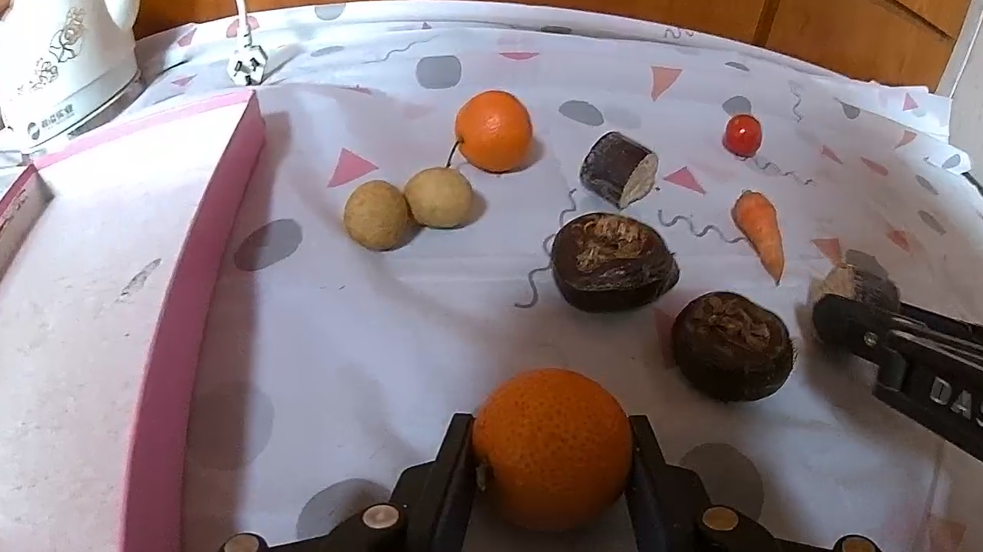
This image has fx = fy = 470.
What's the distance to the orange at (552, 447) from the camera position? About 4 inches.
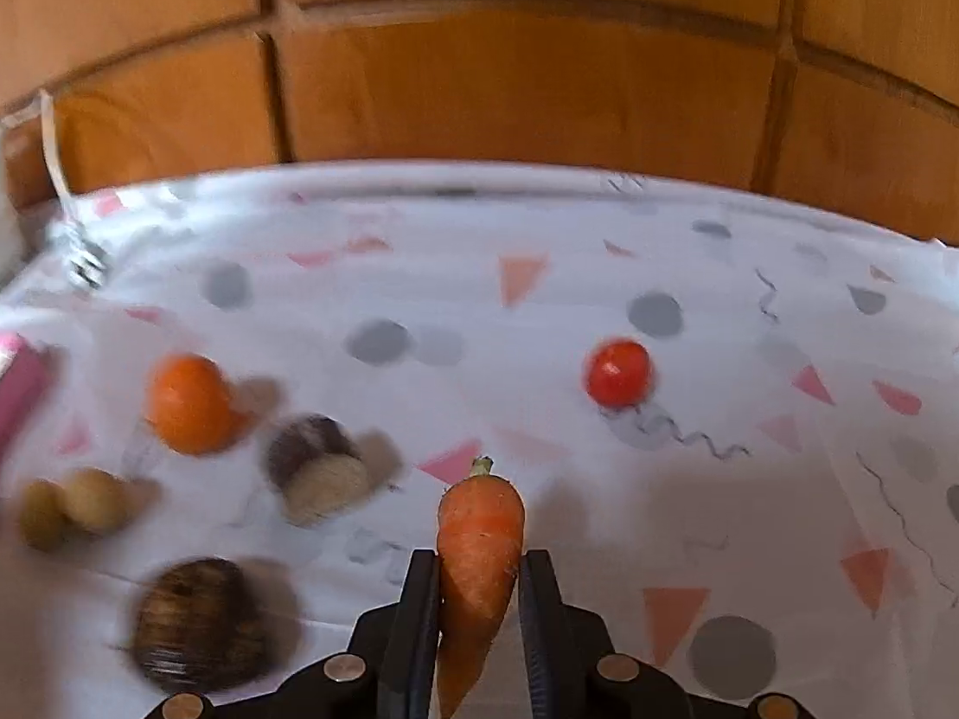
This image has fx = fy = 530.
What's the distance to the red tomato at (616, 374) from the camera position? About 8 inches.
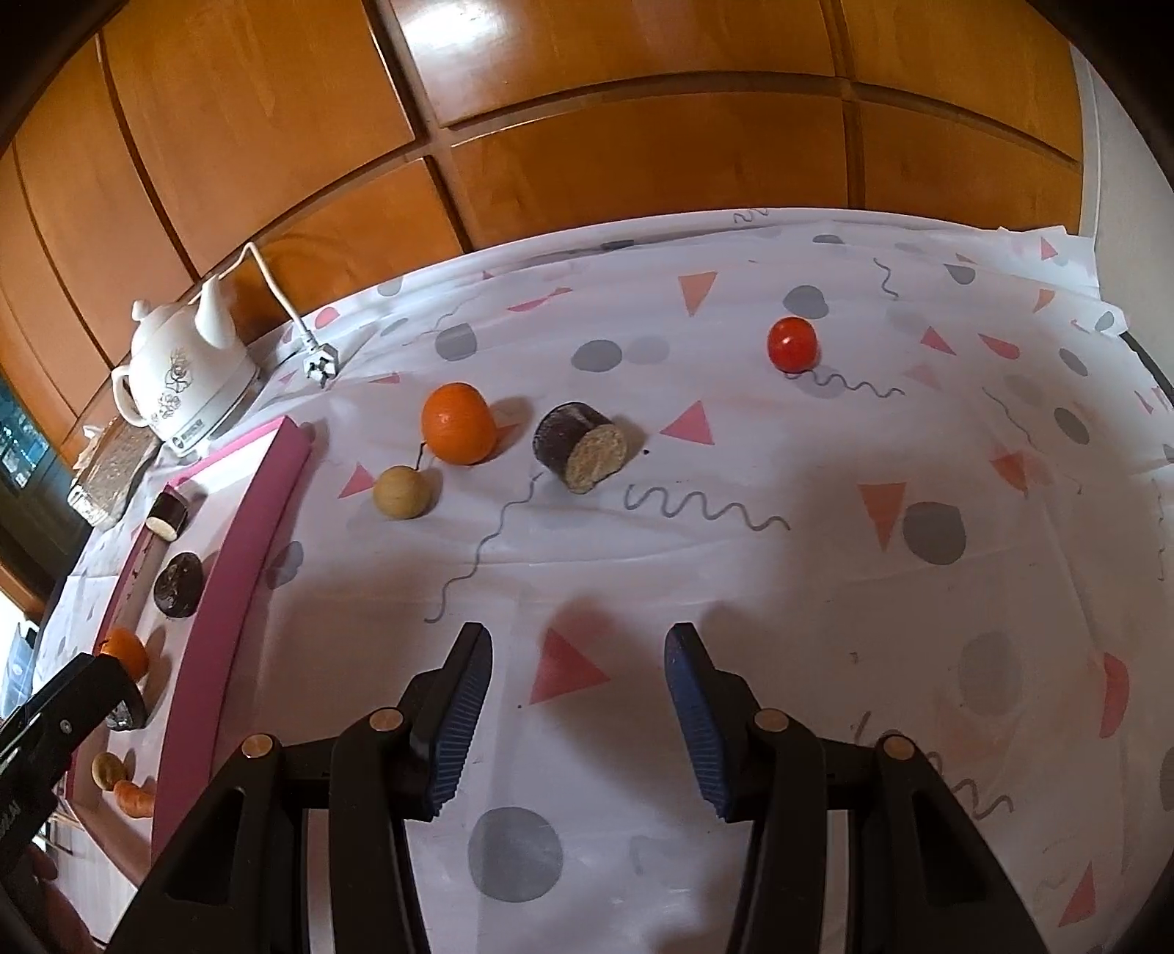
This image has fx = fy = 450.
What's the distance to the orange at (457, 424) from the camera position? About 8 inches.
